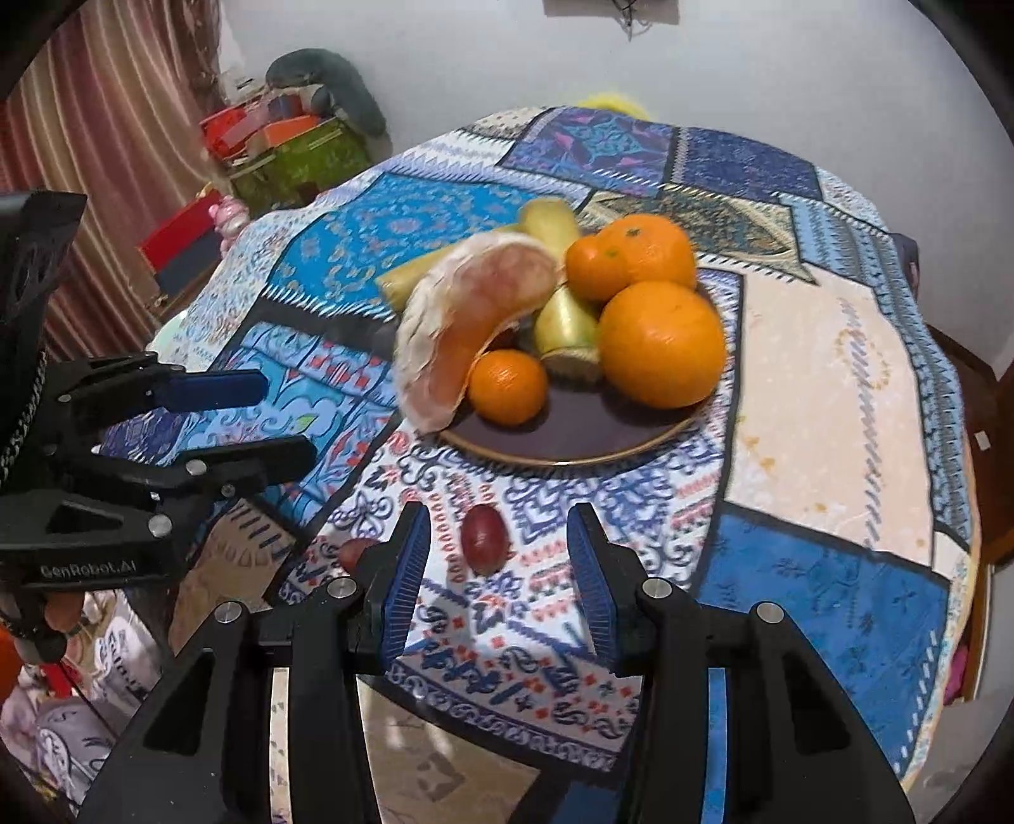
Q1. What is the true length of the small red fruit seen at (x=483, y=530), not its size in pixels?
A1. approx. 2.9 centimetres

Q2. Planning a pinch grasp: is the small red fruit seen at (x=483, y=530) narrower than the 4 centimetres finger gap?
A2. yes

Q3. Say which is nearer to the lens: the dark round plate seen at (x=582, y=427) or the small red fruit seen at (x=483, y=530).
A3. the small red fruit

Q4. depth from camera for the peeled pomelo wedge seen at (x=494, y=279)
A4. approx. 17.5 centimetres

